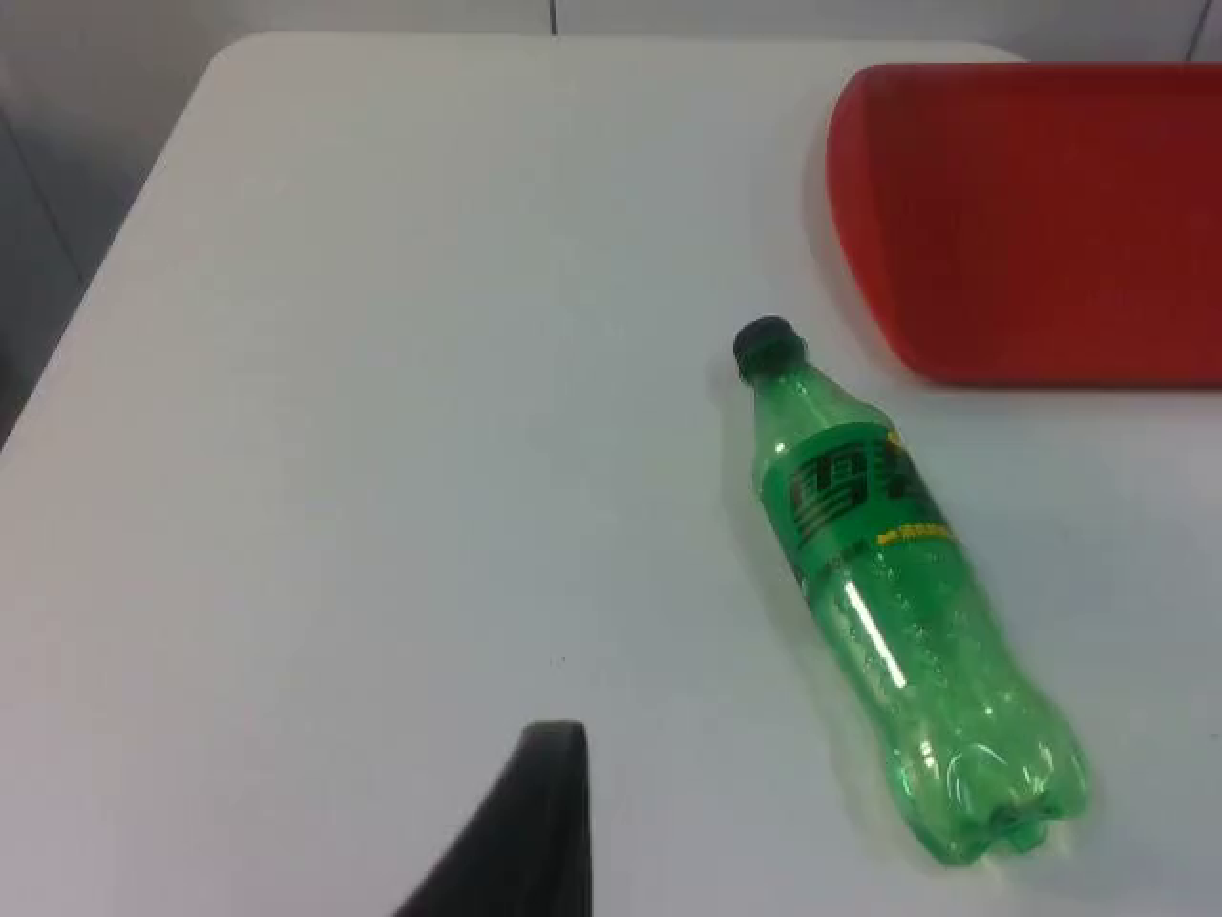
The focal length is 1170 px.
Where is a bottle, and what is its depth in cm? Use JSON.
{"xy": [982, 759], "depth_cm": 37.7}
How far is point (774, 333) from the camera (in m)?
0.511
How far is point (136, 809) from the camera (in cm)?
41.4
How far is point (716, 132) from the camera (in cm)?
67.5
